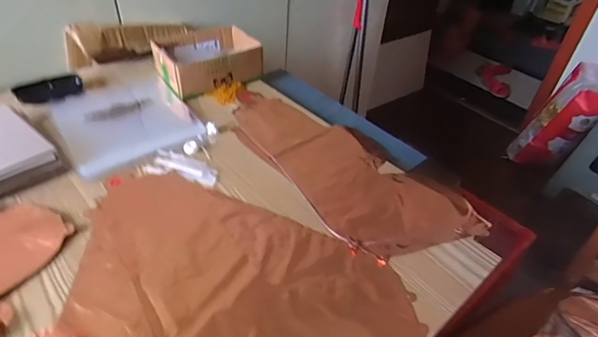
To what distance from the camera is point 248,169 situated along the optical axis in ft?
2.077

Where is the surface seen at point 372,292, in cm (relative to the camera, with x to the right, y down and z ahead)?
(8.7, 14.6, 48.0)

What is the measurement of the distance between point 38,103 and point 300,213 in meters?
0.526

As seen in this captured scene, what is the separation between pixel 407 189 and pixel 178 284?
0.357m

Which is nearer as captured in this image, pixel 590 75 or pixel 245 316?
pixel 245 316

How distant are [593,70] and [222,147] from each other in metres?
2.287

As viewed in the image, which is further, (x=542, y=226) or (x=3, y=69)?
(x=542, y=226)

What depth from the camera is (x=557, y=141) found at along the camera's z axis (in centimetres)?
208.4

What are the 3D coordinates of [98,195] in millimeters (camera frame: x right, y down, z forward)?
(-281, 37, 569)

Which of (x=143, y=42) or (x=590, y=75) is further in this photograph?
(x=590, y=75)

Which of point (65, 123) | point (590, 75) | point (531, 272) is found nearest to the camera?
point (65, 123)

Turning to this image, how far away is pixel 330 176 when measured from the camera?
2.056 feet

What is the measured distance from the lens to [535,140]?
6.889 feet

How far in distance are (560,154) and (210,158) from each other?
2.115m

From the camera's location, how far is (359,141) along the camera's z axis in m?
0.726

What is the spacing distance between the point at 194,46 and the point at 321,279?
1.917ft

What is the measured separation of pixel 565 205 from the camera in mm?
1782

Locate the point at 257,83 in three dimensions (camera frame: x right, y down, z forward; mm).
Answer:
(-85, -174, 829)

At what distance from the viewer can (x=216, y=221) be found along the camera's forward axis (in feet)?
1.788

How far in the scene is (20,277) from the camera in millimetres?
462

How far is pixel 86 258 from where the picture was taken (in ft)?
1.607

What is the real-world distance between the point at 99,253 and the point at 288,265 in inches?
9.10

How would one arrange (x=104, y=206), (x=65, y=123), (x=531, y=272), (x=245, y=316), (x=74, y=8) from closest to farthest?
1. (x=245, y=316)
2. (x=104, y=206)
3. (x=65, y=123)
4. (x=74, y=8)
5. (x=531, y=272)
